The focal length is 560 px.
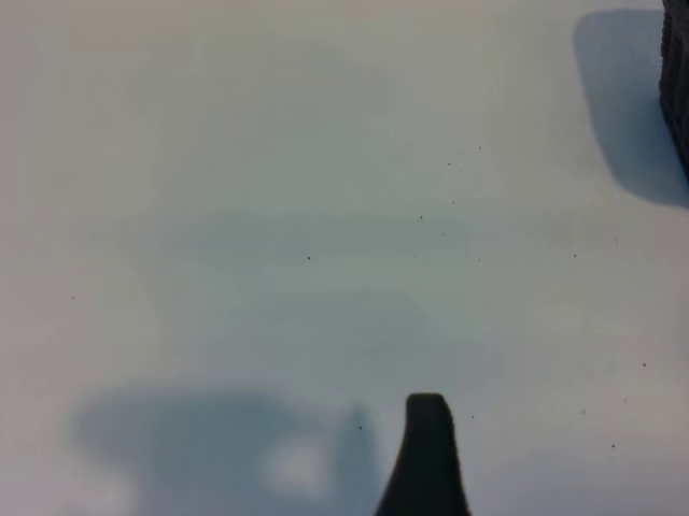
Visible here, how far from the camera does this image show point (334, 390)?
313 mm

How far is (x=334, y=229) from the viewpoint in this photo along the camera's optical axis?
0.369 m

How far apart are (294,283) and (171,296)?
7.5 cm

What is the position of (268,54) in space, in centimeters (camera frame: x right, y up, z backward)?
(-6.8, 15.6, -45.8)

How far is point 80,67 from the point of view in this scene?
44.8cm

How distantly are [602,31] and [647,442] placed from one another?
1.114ft

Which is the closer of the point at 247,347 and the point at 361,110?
the point at 247,347

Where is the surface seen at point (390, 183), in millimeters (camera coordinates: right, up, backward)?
(27, 42, -390)

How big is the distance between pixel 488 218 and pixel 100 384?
25.9cm

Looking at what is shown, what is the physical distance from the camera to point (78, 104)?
0.427 metres

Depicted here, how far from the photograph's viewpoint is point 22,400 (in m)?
0.309

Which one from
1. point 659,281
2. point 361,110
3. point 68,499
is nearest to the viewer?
point 68,499

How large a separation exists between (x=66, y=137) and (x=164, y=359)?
19.7 centimetres

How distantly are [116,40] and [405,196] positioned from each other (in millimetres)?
281

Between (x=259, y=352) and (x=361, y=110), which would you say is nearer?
(x=259, y=352)

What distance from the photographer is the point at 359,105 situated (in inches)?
16.89

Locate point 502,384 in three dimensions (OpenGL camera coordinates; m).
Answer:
(0.085, -0.080, -0.316)

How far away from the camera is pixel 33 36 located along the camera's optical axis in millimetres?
467

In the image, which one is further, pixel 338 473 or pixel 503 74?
pixel 503 74

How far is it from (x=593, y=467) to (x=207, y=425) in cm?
20.6

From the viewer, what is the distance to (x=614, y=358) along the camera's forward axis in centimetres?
32.5

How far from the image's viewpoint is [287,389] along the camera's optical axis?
31.3 centimetres

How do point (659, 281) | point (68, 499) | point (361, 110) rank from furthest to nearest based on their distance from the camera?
point (361, 110) → point (659, 281) → point (68, 499)
